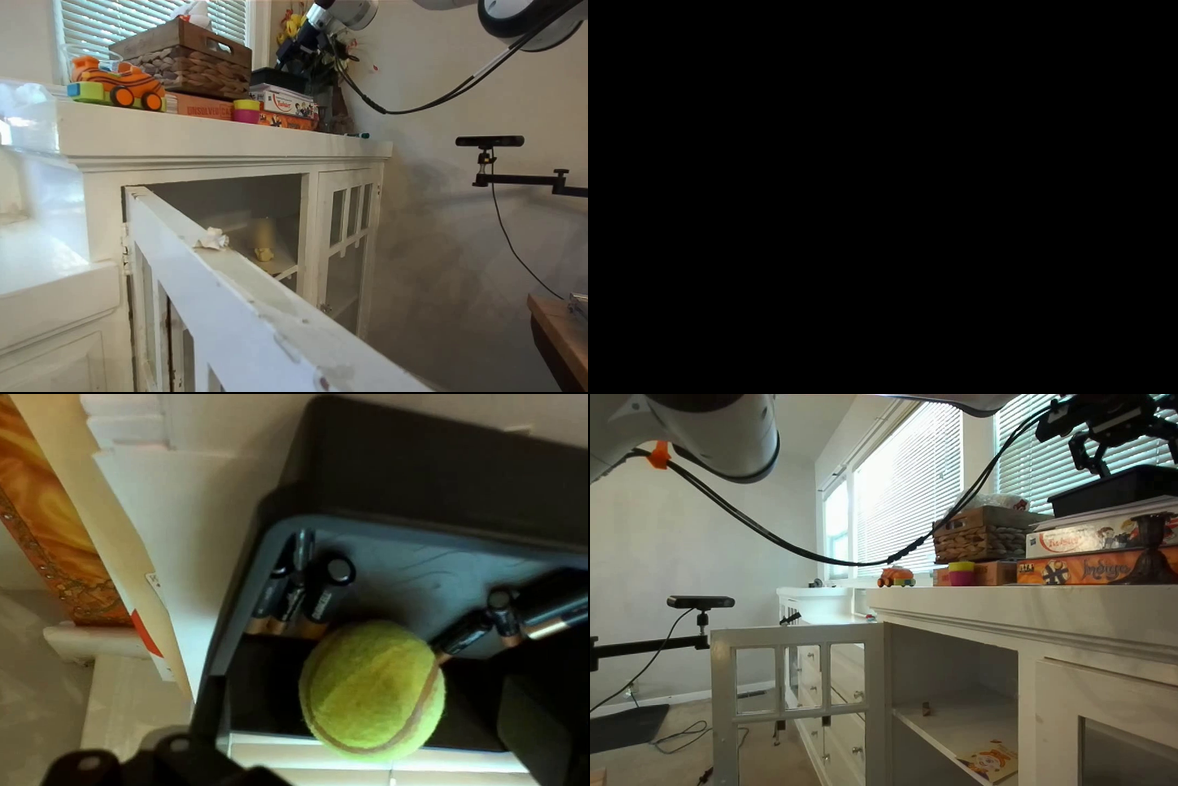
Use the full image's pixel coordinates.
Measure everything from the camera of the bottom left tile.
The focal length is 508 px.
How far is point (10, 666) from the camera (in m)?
0.420
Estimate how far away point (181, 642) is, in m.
0.266
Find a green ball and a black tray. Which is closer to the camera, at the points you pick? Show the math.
Green ball: pixel (372, 690), depth ≈ 20.4 cm
Black tray: pixel (470, 489), depth ≈ 11.4 cm
Comparison: 11.4 < 20.4
Answer: black tray
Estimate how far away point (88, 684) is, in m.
0.416
